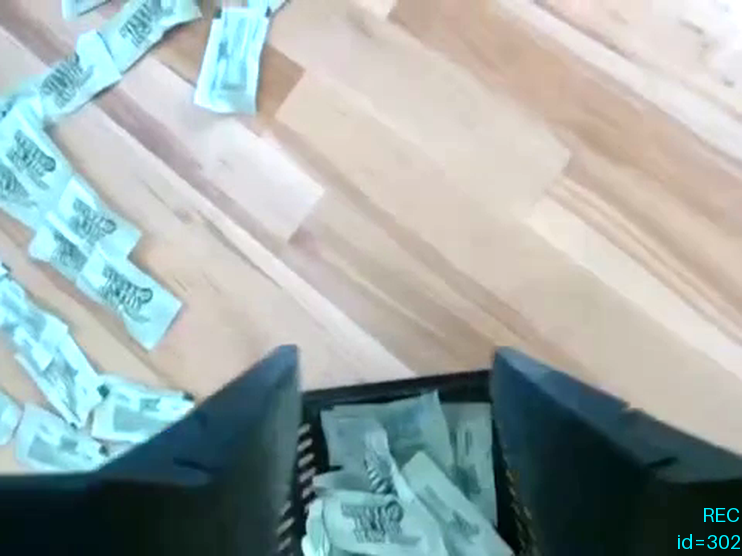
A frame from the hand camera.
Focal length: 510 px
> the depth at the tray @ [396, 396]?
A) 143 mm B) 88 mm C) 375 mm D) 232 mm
D) 232 mm
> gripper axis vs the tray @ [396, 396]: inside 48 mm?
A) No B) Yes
A) No
